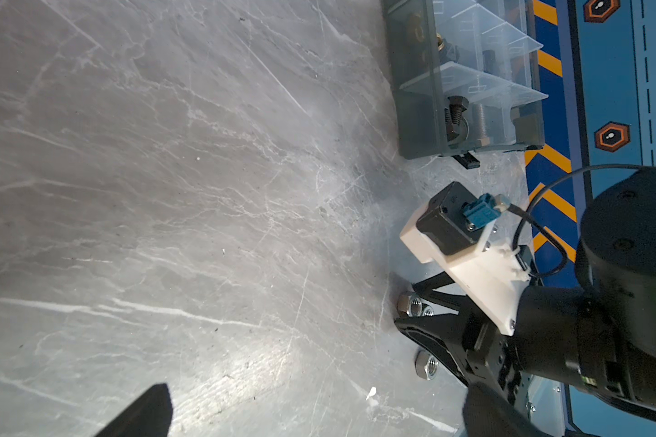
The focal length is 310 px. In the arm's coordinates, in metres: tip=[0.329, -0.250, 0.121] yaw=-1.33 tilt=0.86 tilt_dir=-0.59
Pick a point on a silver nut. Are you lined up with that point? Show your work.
Silver nut: pixel (426, 361)
Spot straight below the gripper: (202, 334)
Offset right in the image ≈ 0.219 m
Offset up in the image ≈ -0.060 m
Image right, in the arm's axes = (cos(yaw), sin(yaw)) = (cos(-1.33), sin(-1.33)) = (0.238, -0.971)
Image up, in the arm's axes = (-sin(yaw), cos(yaw)) = (0.971, 0.238)
Move = offset right * image right + offset up * image up = 0.219 * (0.238, -0.971) + (-0.060) * (0.971, 0.238) = (-0.006, -0.227) m
New position = tip + move = (0.329, -0.250) + (-0.006, -0.227) = (0.323, -0.477) m
Distance to move = sqrt((-0.006)^2 + (-0.227)^2) = 0.227 m
Lined up (within 0.02 m)? 0.227 >= 0.02, so no
